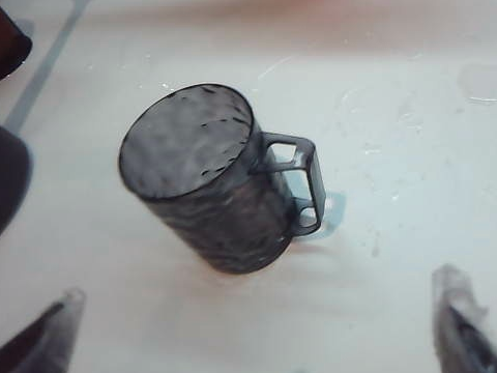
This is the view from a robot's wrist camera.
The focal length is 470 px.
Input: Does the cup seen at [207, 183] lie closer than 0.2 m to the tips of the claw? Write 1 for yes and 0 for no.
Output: 1
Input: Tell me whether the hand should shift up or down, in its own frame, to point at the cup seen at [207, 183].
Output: down
